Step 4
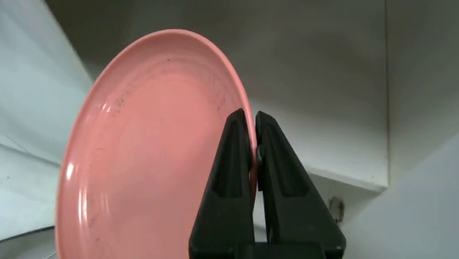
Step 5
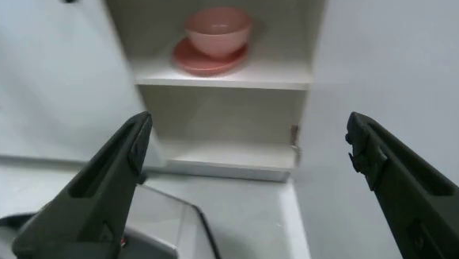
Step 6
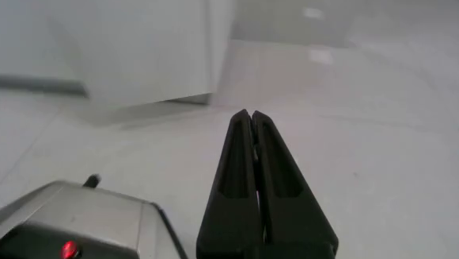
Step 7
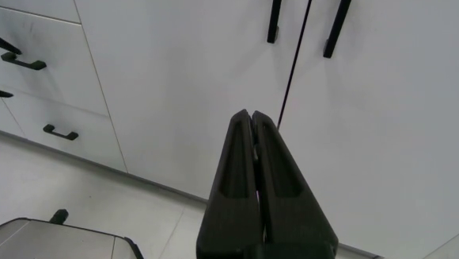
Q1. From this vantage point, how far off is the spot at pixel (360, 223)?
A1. about 56 centimetres

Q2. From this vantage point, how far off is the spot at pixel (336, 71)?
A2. about 37 centimetres

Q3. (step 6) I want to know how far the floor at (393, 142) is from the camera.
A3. about 91 centimetres

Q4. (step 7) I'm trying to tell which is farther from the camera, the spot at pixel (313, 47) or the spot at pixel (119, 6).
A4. the spot at pixel (119, 6)

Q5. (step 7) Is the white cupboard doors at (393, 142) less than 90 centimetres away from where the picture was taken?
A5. yes

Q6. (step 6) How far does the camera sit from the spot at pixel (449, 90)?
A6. about 109 centimetres

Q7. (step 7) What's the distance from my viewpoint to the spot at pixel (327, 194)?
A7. about 54 centimetres

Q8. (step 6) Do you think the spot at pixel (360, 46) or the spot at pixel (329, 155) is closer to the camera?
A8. the spot at pixel (329, 155)

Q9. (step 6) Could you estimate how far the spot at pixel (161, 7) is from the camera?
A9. about 69 centimetres

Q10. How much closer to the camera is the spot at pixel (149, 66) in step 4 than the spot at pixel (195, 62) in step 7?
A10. 28 centimetres

